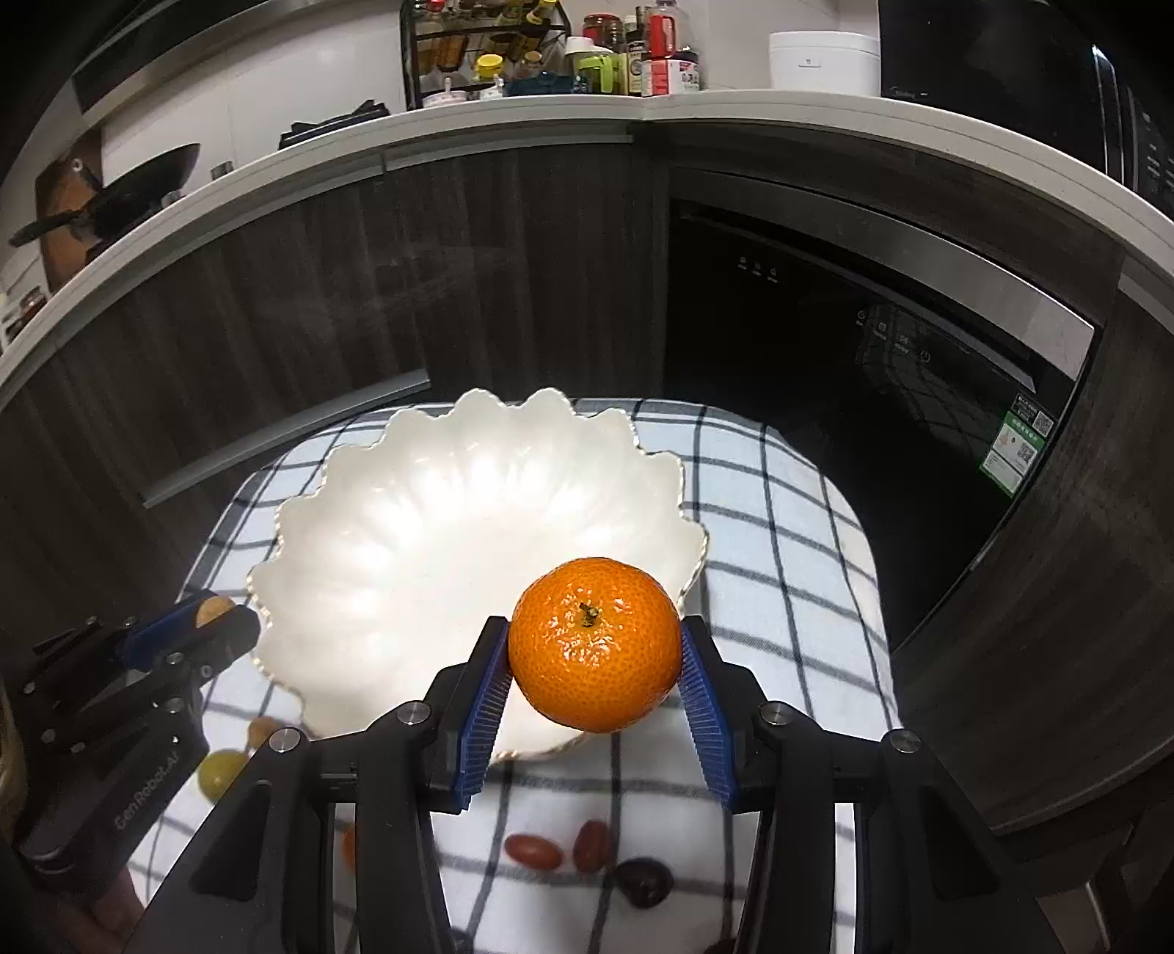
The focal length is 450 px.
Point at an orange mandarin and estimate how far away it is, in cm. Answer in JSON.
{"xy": [594, 644], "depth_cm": 9.7}
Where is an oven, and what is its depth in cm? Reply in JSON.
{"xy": [843, 309], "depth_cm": 38.8}
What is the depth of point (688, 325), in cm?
66.8
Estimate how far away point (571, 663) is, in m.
0.096
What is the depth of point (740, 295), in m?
0.528
